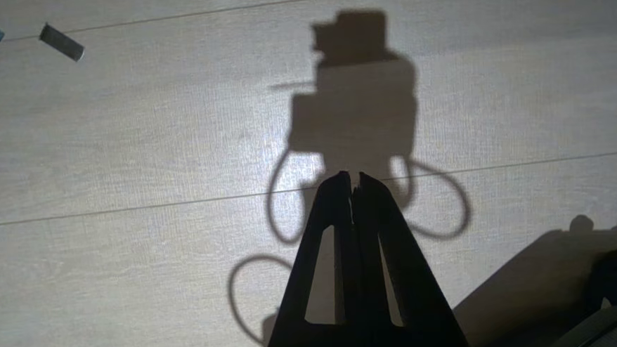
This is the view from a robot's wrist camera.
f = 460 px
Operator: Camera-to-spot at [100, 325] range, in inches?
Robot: 21.1 inches
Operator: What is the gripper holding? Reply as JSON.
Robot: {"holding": null}
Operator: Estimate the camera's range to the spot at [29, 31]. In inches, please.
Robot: 19.5 inches
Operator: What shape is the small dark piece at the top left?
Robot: It is a small rectangle.
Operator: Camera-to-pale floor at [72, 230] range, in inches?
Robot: 20.6 inches
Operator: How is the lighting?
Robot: Dim, with strong shadows
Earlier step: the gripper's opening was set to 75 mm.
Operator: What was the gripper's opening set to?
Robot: The gripper's opening was set to 75 mm.
